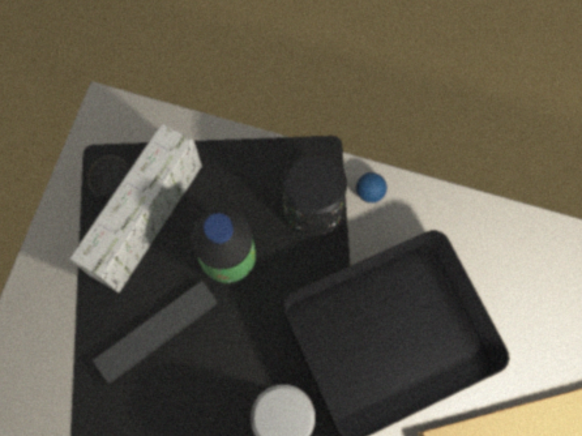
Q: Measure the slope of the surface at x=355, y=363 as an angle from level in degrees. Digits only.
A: 0
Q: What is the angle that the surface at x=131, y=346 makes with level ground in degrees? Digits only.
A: 0
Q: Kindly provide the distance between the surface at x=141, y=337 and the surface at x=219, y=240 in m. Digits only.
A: 0.185
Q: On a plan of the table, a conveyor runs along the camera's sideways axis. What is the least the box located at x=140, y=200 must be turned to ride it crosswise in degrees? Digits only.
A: 30
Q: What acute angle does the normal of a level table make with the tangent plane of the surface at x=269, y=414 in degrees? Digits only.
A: 90
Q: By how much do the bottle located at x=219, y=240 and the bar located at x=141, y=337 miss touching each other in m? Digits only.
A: 0.010
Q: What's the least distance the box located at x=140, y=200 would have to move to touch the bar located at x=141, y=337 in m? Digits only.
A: 0.053
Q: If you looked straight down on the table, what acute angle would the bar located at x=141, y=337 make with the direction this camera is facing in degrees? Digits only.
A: 53
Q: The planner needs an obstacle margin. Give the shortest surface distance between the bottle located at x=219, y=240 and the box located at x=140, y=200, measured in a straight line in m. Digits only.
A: 0.060
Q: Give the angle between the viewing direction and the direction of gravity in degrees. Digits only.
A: 16
